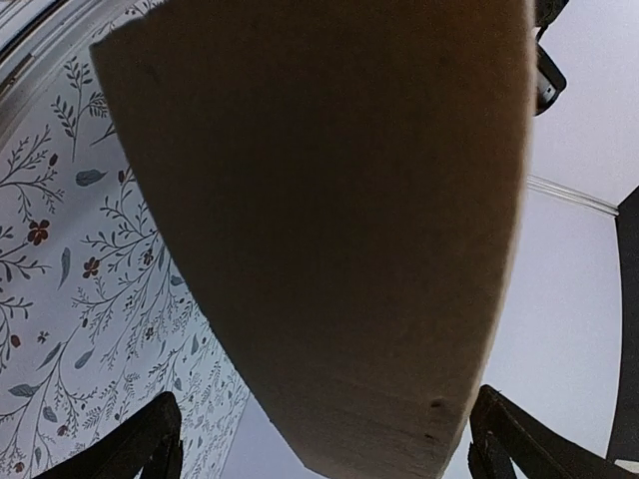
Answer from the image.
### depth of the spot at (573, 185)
825 millimeters

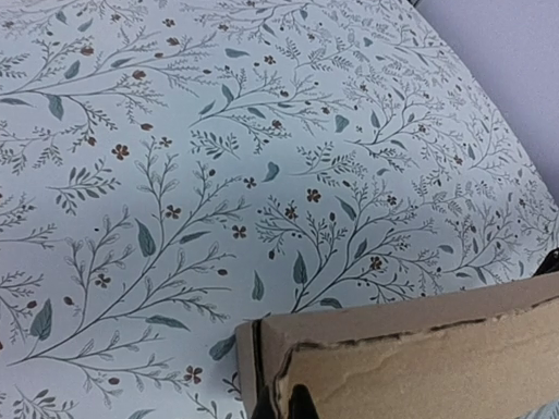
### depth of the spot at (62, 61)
345 millimeters

